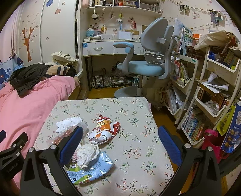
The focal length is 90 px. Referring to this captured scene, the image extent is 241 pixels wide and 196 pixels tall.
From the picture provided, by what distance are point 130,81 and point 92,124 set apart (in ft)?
4.434

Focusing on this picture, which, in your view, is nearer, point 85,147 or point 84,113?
point 85,147

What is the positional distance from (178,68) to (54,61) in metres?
1.397

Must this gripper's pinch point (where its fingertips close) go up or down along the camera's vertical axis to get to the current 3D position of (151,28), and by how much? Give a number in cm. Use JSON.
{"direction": "up", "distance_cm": 52.1}

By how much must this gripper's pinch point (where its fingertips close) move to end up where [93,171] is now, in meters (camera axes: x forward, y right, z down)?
(0.044, -0.067, 0.137)

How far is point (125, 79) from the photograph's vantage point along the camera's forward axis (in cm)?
158.0

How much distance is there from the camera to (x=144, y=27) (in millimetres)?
1290

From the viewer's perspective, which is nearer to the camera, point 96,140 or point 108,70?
point 96,140

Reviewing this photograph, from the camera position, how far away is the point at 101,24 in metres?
1.186

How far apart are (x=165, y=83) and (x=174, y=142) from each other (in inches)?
40.00

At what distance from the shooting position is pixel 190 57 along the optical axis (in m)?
0.589

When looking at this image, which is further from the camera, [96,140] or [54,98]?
[54,98]

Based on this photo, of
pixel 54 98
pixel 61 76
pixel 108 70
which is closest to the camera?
pixel 54 98

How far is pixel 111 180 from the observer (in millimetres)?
179

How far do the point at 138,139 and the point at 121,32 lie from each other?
167.3 cm

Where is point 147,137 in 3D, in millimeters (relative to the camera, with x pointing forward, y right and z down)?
(302, 95, 128)

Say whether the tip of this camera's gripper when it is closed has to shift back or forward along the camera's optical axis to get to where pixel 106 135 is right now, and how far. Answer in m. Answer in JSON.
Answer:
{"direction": "forward", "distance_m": 0.152}

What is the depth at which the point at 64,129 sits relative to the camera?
1.025 ft

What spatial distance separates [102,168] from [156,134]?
219 mm

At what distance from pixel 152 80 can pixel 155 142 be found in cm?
88.3

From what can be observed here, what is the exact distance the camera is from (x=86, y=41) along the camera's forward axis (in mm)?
956

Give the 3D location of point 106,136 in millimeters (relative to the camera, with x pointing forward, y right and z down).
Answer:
(279, -43, 111)

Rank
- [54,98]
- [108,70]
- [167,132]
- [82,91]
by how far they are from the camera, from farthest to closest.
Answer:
1. [108,70]
2. [82,91]
3. [54,98]
4. [167,132]

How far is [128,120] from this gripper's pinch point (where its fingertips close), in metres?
0.253

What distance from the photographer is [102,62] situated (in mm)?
1593

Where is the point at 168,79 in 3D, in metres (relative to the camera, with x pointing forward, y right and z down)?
(0.899, 0.529, -0.244)

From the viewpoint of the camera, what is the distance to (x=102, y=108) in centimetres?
44.0
